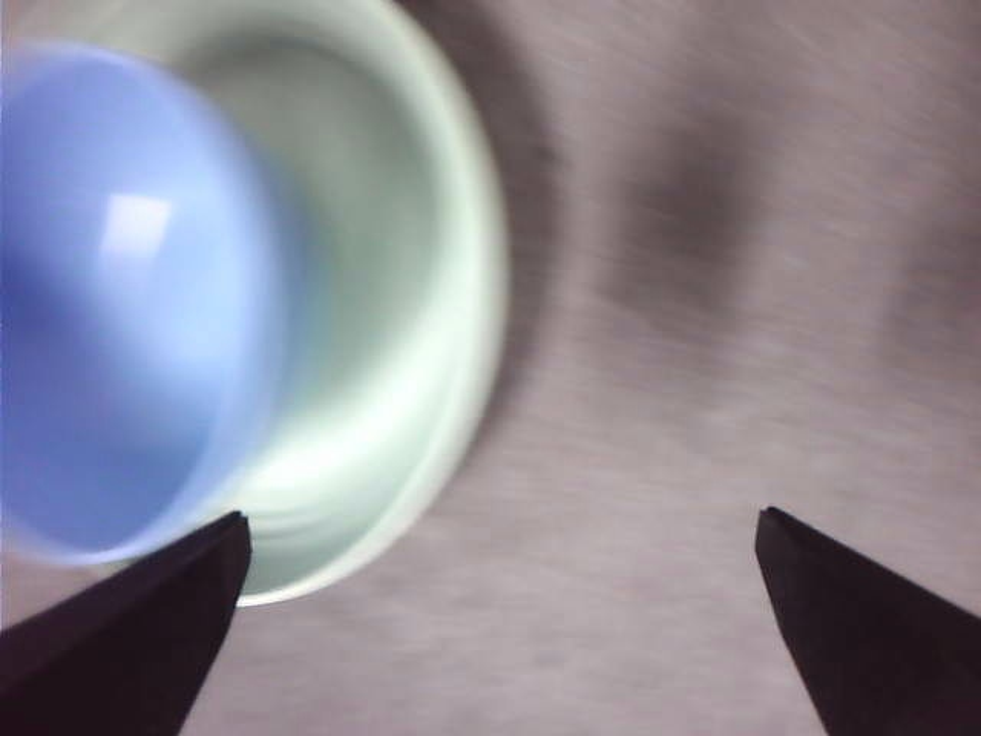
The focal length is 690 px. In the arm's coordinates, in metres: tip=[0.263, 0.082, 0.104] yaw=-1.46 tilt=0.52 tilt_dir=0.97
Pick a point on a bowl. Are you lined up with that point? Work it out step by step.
Bowl: at (124, 293)
Going straight down, the gripper lands at: (617, 461)
Gap right in the image ≈ -0.168 m
Gap up in the image ≈ 0.048 m
Image right, in the arm's axes = (cos(yaw), sin(yaw)) = (cos(-1.46), sin(-1.46)) = (0.111, -0.994)
Image up, in the arm's axes = (-sin(yaw), cos(yaw)) = (0.994, 0.111)
Move = gap right × image right + gap up × image up = -0.168 × (0.111, -0.994) + 0.048 × (0.994, 0.111) = (0.029, 0.172) m
Target = tip + move = (0.263, 0.082) + (0.029, 0.172) = (0.292, 0.254) m
Length of the move = √(0.029² + 0.172²) = 0.174 m
Lined up (within 0.02 m)? 0.174 ≥ 0.02, so no
